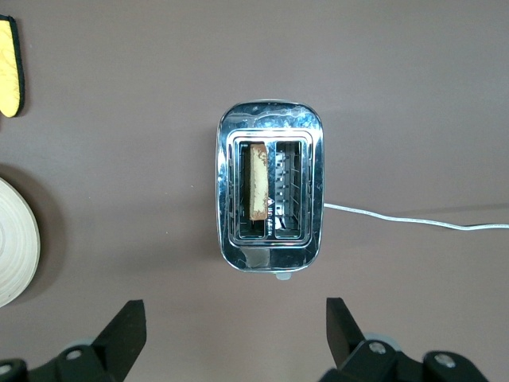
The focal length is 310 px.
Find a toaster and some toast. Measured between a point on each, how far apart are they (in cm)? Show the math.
Toaster: at (270, 119), depth ≈ 42.2 cm
Toast: at (259, 181), depth ≈ 42.3 cm
Offset across the image ≈ 8.6 cm
Depth offset = 42.3 − 42.2 = 0.1 cm
Straight-line distance = √(offset across the image² + depth offset²) = √(8.6² + 0.1²) = 8.6 cm
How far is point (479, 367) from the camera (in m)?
0.669
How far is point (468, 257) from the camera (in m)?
0.638
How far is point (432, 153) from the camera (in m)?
0.612
